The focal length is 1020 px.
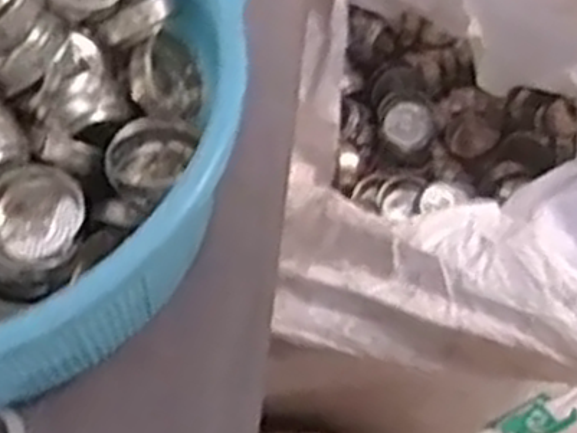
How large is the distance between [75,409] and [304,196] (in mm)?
233

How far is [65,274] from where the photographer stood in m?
0.48

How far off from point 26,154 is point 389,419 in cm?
35.9

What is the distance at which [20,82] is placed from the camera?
1.584 feet

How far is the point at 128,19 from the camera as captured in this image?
50.5 cm

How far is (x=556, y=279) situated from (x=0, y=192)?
295 millimetres

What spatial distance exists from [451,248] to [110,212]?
0.20m

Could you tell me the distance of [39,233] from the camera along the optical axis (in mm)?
480

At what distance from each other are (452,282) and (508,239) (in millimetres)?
45

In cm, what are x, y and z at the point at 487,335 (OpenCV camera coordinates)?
(11.3, 6.8, 57.4)

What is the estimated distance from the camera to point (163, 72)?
1.700 feet

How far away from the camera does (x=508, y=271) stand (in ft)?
1.89

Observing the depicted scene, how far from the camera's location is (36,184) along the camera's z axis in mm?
477

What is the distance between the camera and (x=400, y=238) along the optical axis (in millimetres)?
603

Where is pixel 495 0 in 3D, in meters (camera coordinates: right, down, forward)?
(0.146, -0.152, 0.715)

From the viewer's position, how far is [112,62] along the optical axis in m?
0.51

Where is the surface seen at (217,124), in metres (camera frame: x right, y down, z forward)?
(-0.030, -0.040, 0.451)
